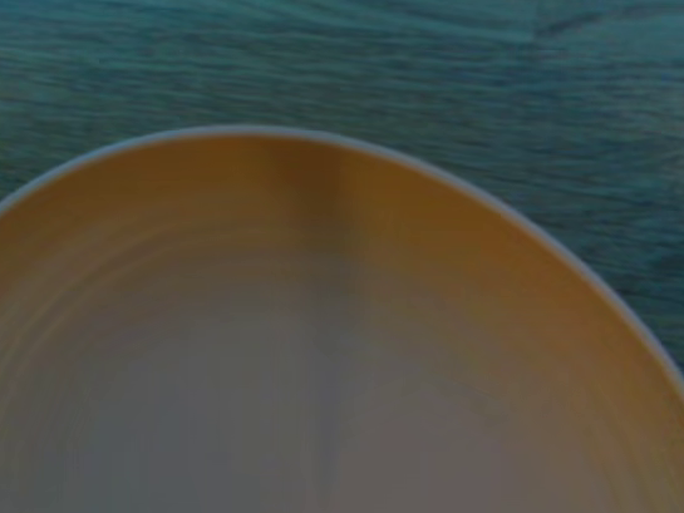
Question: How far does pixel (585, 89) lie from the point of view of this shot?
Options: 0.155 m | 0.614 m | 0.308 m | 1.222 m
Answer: 0.155 m

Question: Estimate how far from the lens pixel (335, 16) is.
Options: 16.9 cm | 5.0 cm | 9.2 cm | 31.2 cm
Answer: 16.9 cm

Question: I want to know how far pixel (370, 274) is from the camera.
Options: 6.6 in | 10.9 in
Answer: 6.6 in

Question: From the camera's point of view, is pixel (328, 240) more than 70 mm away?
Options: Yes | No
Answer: Yes

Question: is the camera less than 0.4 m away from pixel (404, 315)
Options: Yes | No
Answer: Yes

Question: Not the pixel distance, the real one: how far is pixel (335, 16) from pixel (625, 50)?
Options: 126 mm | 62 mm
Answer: 62 mm

